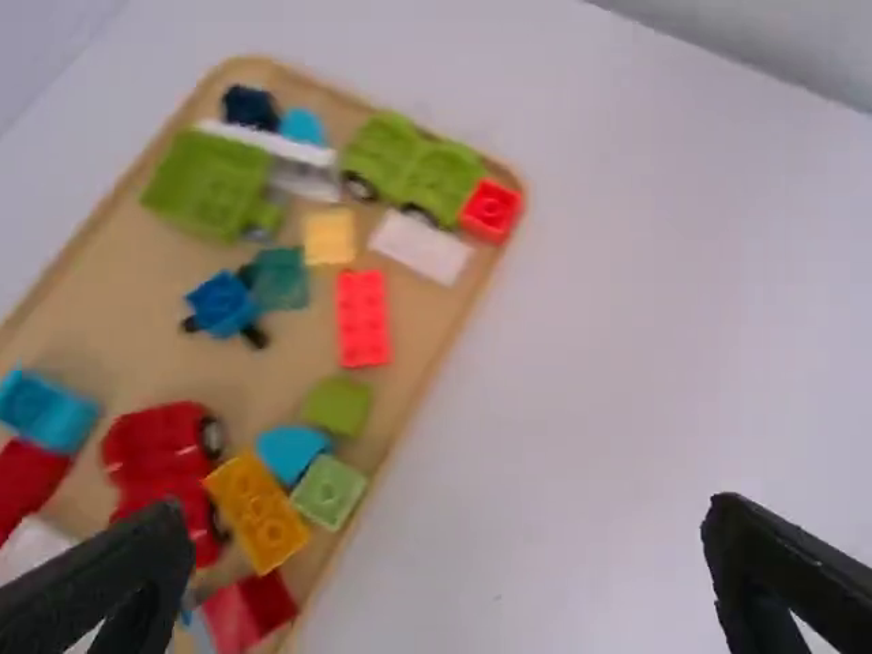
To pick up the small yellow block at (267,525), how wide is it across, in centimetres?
3 cm
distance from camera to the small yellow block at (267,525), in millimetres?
296 mm
